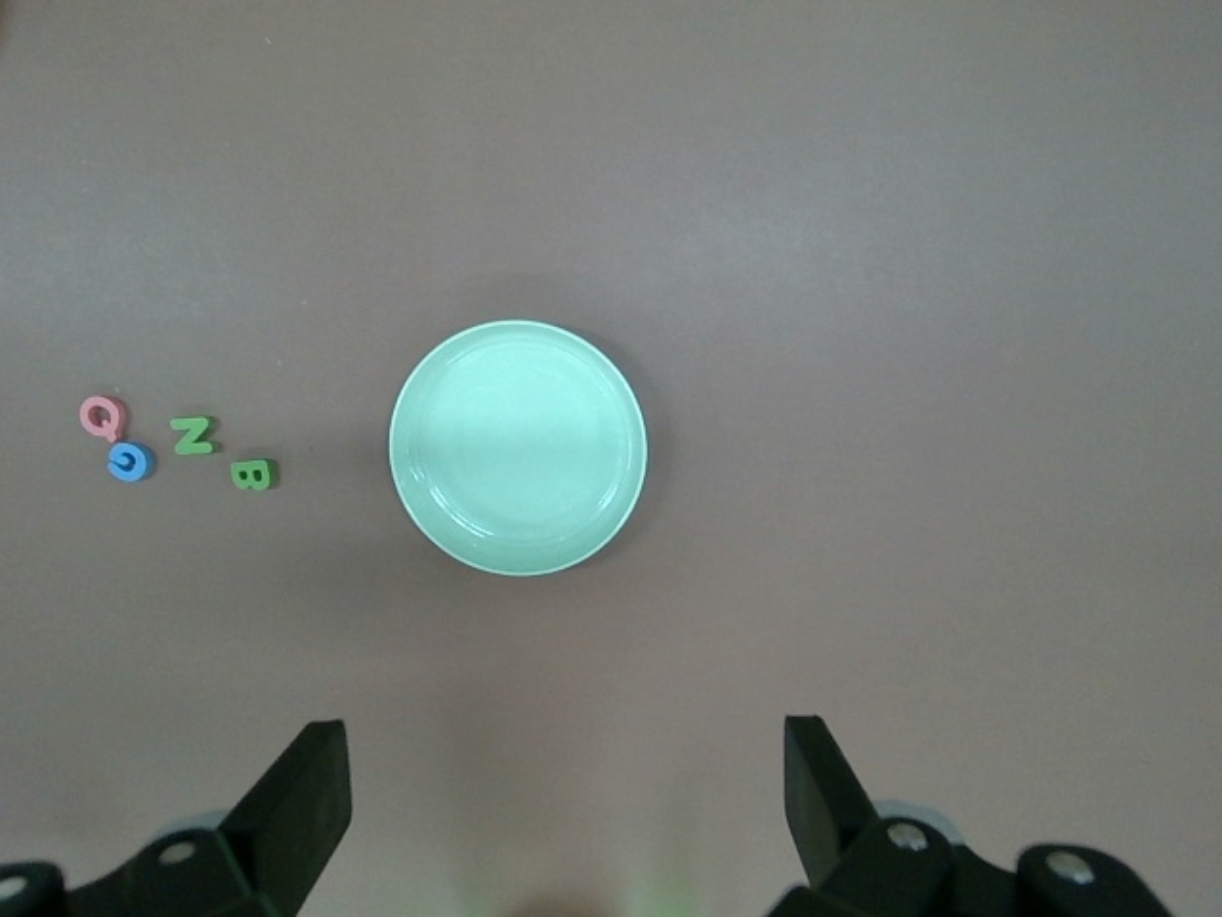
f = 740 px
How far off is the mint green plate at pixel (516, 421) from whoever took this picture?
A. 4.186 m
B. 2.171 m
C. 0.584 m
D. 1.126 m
C.

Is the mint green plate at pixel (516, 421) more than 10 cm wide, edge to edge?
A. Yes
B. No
A.

